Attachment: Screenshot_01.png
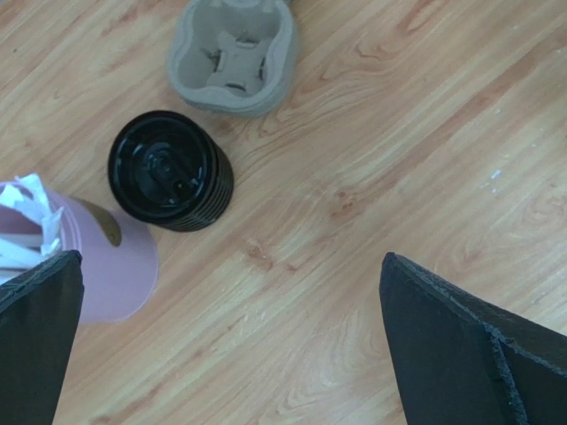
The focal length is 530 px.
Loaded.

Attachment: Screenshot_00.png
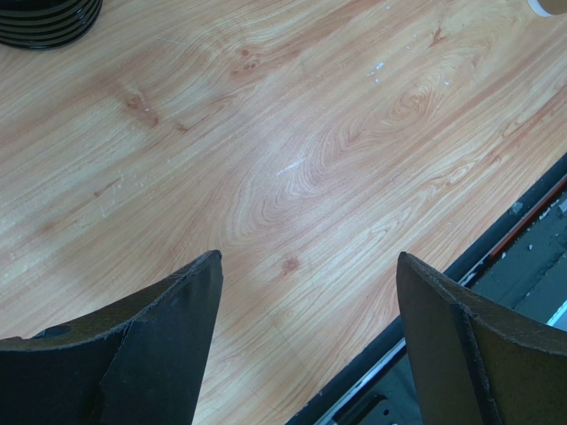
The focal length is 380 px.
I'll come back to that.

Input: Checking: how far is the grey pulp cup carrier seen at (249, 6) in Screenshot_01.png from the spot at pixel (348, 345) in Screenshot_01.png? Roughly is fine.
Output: Around 0.30 m.
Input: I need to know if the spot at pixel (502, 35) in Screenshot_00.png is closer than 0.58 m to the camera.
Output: Yes.
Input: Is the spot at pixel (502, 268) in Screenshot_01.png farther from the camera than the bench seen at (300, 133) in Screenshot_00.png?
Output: Yes.
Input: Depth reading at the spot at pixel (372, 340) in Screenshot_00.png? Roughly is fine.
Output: Around 0.37 m.
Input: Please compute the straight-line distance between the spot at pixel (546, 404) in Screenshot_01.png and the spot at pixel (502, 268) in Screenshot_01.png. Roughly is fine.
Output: Around 0.40 m.
